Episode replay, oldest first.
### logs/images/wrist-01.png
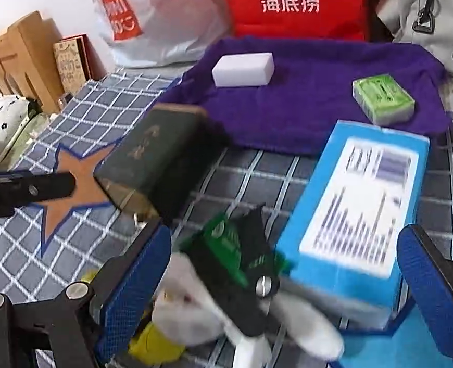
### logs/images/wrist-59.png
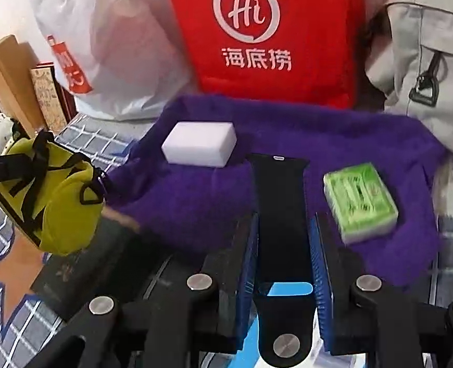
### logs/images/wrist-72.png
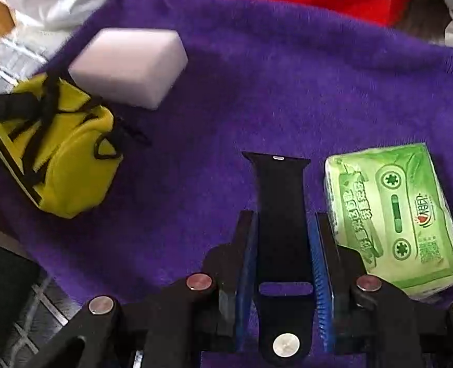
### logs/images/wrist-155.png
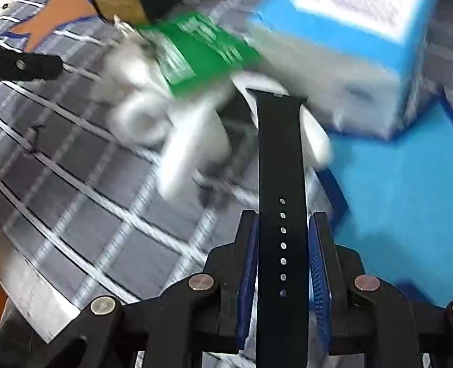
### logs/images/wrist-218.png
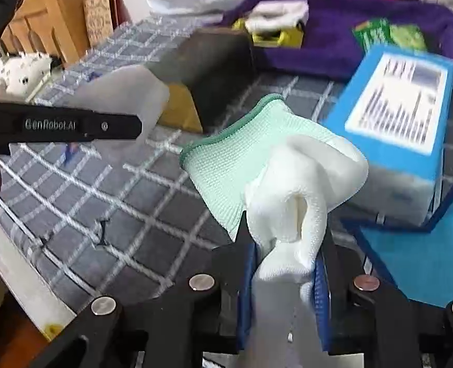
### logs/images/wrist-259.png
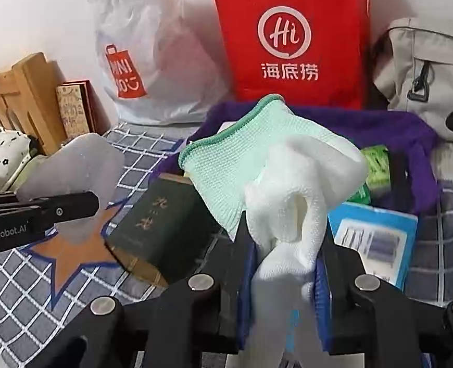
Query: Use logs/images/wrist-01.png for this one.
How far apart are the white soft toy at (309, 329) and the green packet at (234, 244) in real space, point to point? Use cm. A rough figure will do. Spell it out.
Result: nine centimetres
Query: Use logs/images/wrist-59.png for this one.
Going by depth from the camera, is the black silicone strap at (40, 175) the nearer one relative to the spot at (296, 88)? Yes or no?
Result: yes
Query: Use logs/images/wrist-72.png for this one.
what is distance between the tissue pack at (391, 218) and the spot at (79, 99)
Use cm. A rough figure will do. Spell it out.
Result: nineteen centimetres
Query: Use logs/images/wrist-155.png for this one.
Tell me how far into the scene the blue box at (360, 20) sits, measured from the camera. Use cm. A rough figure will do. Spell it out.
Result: fourteen centimetres
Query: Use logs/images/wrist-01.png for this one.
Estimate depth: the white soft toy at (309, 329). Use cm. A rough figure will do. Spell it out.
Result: nineteen centimetres
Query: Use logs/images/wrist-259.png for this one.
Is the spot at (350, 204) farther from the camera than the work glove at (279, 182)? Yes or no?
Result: yes
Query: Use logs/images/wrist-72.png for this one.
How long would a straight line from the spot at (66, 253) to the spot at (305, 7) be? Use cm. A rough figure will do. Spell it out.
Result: twenty-one centimetres
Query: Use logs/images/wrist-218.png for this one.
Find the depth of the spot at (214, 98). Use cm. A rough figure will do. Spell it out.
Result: thirty-two centimetres
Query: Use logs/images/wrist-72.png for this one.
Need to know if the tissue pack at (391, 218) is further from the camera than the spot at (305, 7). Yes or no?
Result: no
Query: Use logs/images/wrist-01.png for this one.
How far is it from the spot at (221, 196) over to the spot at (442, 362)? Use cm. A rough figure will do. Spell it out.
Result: twenty-five centimetres
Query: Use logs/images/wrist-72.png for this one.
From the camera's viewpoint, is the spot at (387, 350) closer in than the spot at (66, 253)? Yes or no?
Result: yes
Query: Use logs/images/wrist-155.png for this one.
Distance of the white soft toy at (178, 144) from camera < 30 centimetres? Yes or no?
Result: yes
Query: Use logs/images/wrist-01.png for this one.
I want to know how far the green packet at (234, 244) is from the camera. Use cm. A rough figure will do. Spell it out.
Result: twenty-four centimetres
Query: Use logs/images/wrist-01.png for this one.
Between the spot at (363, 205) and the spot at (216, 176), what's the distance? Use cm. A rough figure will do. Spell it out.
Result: seventeen centimetres
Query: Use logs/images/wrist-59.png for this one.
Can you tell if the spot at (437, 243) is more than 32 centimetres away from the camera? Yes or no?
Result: no
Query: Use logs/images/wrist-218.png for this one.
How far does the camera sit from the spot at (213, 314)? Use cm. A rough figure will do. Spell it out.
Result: eight centimetres
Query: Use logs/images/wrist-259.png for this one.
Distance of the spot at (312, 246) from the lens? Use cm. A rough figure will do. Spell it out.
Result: ten centimetres
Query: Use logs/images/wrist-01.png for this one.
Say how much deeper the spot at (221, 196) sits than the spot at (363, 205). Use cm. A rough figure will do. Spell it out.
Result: twelve centimetres
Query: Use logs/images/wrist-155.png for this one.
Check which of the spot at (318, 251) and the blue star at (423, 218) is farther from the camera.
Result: the blue star at (423, 218)
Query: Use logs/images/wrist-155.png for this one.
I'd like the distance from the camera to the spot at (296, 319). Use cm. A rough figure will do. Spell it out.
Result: ten centimetres
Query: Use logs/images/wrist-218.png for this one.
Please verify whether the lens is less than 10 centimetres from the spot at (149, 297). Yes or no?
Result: no
